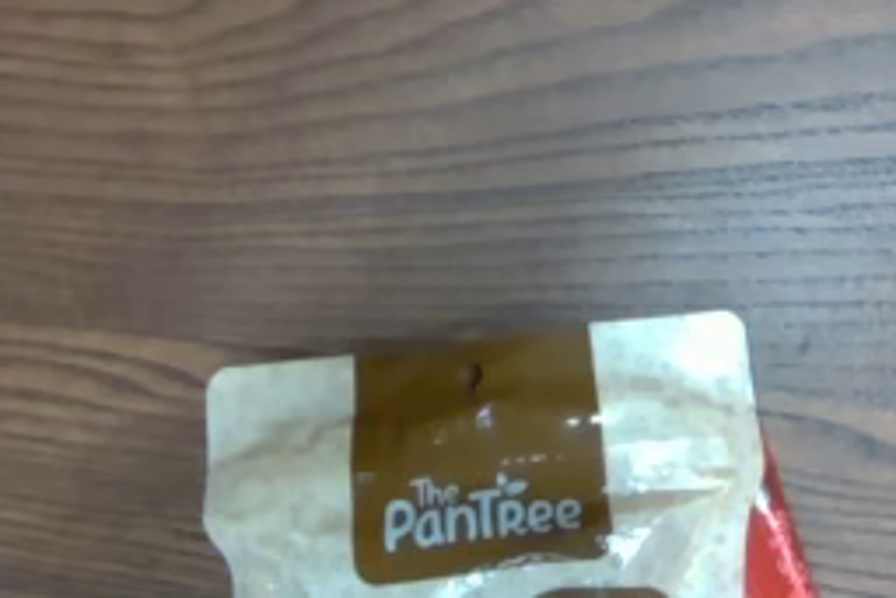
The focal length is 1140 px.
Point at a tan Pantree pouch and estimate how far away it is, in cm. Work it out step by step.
Position in the image: (477, 501)
Endpoints: (232, 575), (740, 575)
Apparent size = 740 − 232 = 508 px
Physical size ≈ 14.2 cm
Depth = focal length × physical size ÷ apparent size = 1140 × 14.2 ÷ 508 = 31.9 cm
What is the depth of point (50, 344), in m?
0.34
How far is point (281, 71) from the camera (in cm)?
34.6
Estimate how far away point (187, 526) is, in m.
0.33
